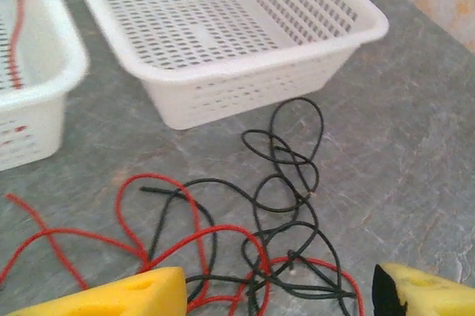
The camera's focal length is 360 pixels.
[INFO] remaining stroke from the gripper tips to the basket near <232, 22> (centimetres): 43.8
[INFO] lateral correction for the basket near <232, 22> (centimetres): 6.3 left
